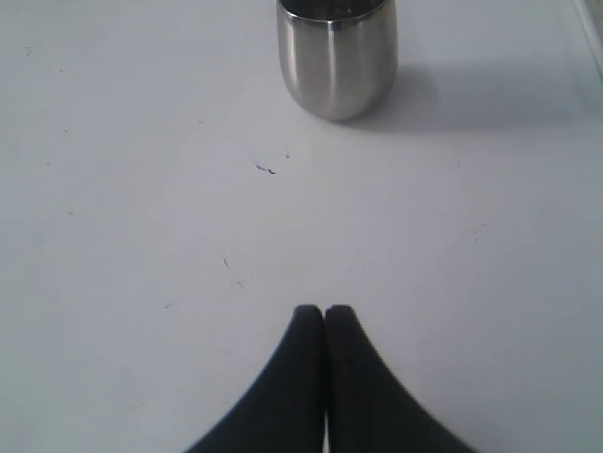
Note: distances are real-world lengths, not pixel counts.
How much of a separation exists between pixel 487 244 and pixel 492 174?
0.052 metres

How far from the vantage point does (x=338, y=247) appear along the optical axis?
27.6 cm

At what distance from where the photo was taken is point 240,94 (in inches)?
14.81

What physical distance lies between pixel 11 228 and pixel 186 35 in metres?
0.217

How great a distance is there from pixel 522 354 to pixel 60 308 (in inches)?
8.63

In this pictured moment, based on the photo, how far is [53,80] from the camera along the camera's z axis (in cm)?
41.3

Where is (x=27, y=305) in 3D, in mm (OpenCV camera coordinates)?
(-138, 39, 273)

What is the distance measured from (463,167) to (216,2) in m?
0.292

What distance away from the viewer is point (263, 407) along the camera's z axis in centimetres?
7.8

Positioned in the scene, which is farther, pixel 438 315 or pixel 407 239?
pixel 407 239

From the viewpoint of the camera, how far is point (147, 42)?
0.439 meters

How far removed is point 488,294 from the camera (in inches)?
9.73

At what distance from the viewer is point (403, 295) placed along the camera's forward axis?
252 millimetres

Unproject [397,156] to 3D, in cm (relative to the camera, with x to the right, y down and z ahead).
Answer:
(5.8, -4.3, 31.6)

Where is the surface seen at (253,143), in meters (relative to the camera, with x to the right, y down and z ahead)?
(-0.031, -0.054, 0.338)

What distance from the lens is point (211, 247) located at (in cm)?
28.5

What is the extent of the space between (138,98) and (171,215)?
0.419 feet

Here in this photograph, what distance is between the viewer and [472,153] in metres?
0.311

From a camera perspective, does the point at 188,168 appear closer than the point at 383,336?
No

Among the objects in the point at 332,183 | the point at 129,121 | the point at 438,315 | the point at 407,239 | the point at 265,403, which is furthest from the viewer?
the point at 129,121

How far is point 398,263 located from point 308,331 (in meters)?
0.169

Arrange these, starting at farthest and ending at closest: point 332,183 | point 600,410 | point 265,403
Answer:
point 332,183 → point 600,410 → point 265,403

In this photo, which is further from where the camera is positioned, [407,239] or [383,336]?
[407,239]
